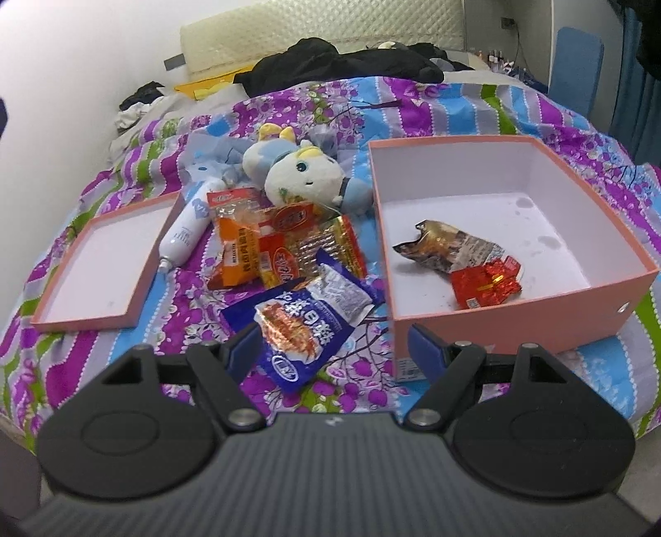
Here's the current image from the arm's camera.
Quick one: depth of the blue packet at pixel x=306, y=326? Report lengths in cm. Round it. 33 cm
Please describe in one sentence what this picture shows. A robotic gripper is positioned before a bed with a colorful floral and striped cover, on which lie snack packets, a plush toy, a white bottle, and a pink-edged box with its apparent lid.
Let me know the depth of the spot at x=479, y=98. Report lengths in cm. Round it. 67 cm
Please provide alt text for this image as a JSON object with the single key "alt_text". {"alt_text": "Black gripper facing a bed strewn with snack packets, a plush toy, a white bottle and a pink box"}
How far off is the blue packet at pixel x=306, y=326 from the spot at x=98, y=148? Report lengths in cm. Round it. 185 cm
If you measured from the camera, would the pink box at pixel x=488, y=318 or the spot at x=98, y=148 be closer? The pink box at pixel x=488, y=318
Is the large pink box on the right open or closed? The large pink box is open.
